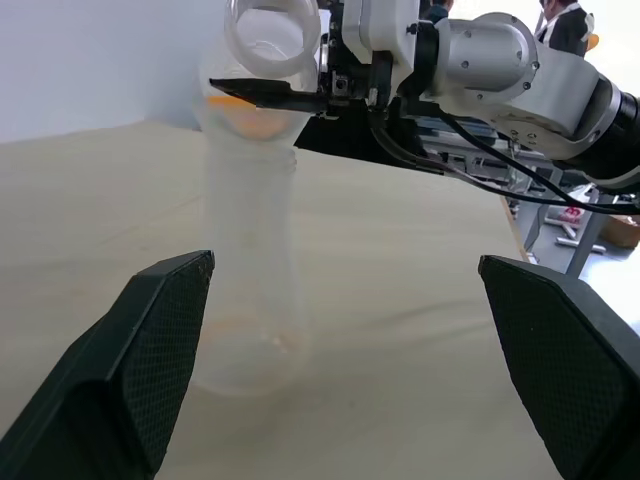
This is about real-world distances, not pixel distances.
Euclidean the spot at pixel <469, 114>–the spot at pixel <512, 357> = 8.8 inches
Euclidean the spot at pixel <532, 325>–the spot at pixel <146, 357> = 2.8 inches
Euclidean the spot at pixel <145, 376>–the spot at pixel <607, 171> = 13.0 inches
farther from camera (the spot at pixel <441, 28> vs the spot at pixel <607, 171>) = the spot at pixel <607, 171>
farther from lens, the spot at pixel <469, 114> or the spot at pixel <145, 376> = the spot at pixel <469, 114>
